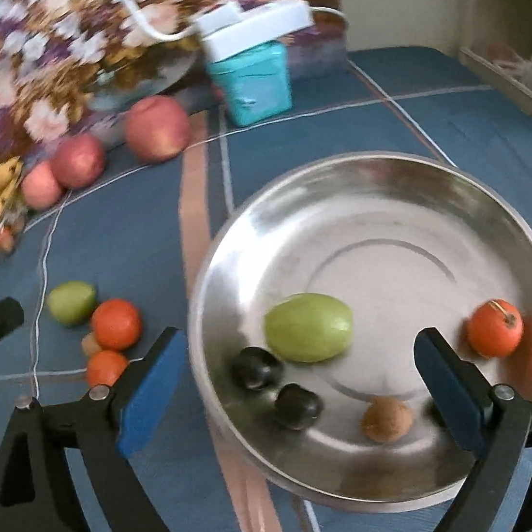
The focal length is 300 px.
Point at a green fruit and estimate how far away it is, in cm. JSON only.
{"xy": [308, 328], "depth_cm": 15.2}
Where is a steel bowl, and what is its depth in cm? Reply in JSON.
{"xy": [397, 187], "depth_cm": 22.1}
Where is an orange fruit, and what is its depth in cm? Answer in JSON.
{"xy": [494, 328], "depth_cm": 13.9}
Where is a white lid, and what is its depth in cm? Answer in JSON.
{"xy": [260, 29], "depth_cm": 23.9}
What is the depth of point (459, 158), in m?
0.249
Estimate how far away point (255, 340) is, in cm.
18.3
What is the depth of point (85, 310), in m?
0.199
